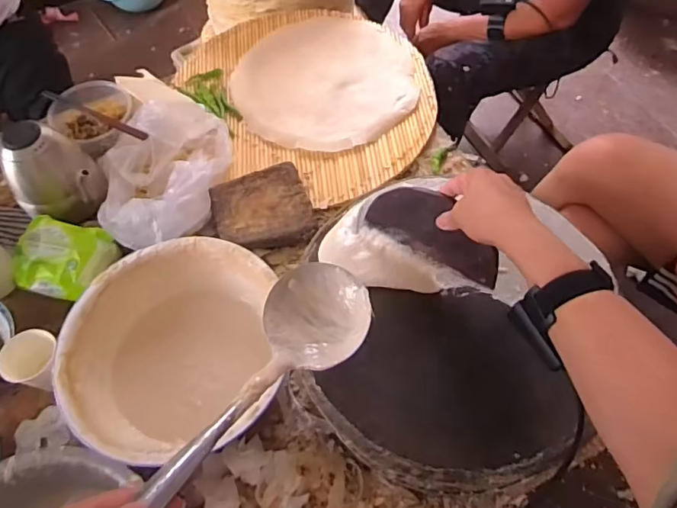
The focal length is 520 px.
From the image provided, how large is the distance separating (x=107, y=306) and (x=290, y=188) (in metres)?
0.323

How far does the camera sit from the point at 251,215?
796 mm

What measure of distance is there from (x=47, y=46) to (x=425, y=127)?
0.931 meters

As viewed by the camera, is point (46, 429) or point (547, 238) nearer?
point (547, 238)

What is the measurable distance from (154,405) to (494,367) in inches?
16.58

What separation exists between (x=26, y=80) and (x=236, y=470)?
3.522 feet

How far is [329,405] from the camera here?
1.762 ft

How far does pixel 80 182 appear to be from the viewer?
73.7 centimetres

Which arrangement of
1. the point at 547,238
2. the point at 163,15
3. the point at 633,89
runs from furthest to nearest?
1. the point at 163,15
2. the point at 633,89
3. the point at 547,238

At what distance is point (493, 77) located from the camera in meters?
1.014

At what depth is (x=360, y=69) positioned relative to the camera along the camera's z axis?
0.936 metres

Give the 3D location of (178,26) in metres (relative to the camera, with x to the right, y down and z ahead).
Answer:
(-0.540, -0.766, 1.738)

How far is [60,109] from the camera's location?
87.9 cm

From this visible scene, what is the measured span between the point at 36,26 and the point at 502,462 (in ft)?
4.267

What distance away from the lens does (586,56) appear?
3.413ft

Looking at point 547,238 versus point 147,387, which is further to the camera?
point 147,387

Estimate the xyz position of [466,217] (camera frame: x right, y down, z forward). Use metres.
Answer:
(0.122, -0.034, 0.491)

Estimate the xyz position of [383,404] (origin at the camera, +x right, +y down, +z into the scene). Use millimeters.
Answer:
(46, 151, 519)

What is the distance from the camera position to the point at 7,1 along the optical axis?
3.780 feet

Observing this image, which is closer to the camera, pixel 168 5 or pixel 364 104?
pixel 364 104

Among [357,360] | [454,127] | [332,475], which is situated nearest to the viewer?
[357,360]

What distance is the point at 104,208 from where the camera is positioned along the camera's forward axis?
31.27 inches

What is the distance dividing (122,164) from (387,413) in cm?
58.6
